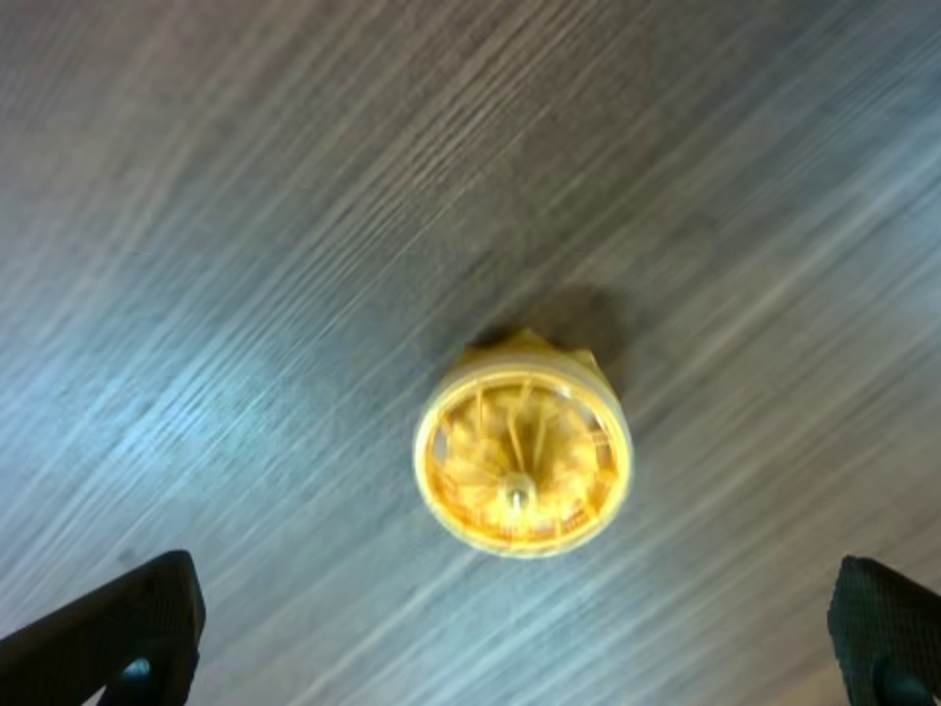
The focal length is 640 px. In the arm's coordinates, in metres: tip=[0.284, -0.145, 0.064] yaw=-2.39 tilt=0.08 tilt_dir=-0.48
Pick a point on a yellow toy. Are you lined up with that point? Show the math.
Yellow toy: pixel (520, 440)
Going straight down, the gripper lands at: (528, 425)
Offset right in the picture ≈ -0.001 m
Offset up in the picture ≈ -0.004 m
Picture right, in the arm's axes = (cos(yaw), sin(yaw)) = (cos(-2.39), sin(-2.39)) = (-0.731, -0.683)
Picture up, in the arm's axes = (-sin(yaw), cos(yaw)) = (0.683, -0.731)
Move = offset right * picture right + offset up * picture up = -0.001 * (-0.731, -0.683) + (-0.004) * (0.683, -0.731) = (-0.002, 0.004) m
New position = tip + move = (0.284, -0.145) + (-0.002, 0.004) = (0.282, -0.141) m
Distance to move = sqrt((-0.002)^2 + 0.004^2) = 0.004 m
Lined up (within 0.02 m)? 0.004 < 0.02, so yes
